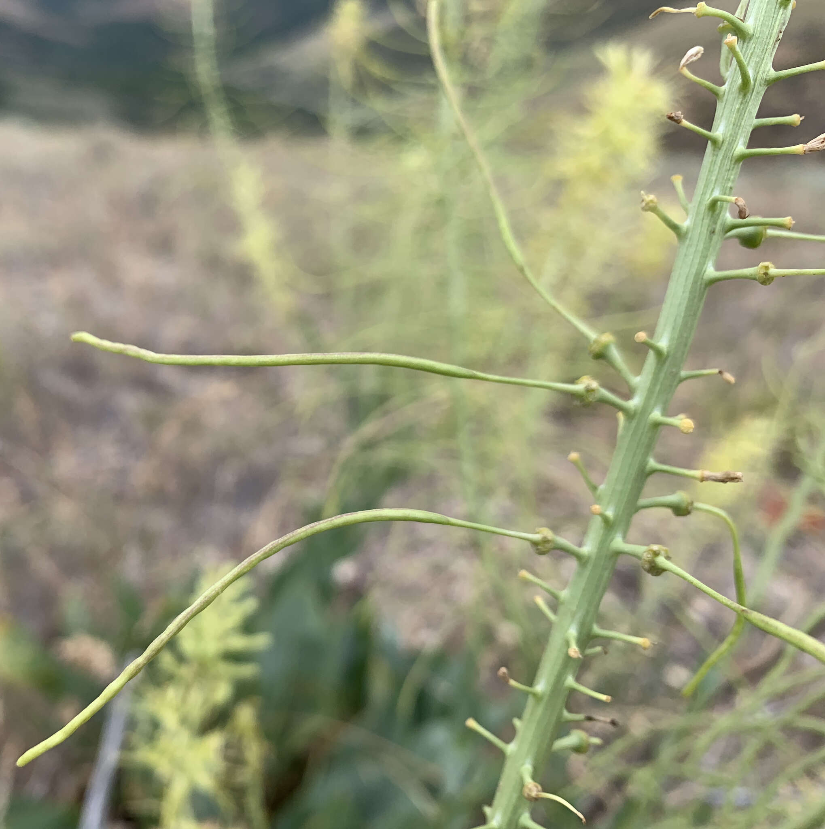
I'd like the distance from the camera to the spot at (x=769, y=30).
Around 10.5 cm.

Which has the larger distance to the camera, the spot at (x=589, y=606) or the long slender seed pod located at (x=237, y=575)?
The spot at (x=589, y=606) is the more distant one.

Along the viewing direction, how far away is the spot at (x=625, y=465)?
Close to 11.5 cm.

What is the depth value of the spot at (x=609, y=512)?
About 11.5 cm from the camera.

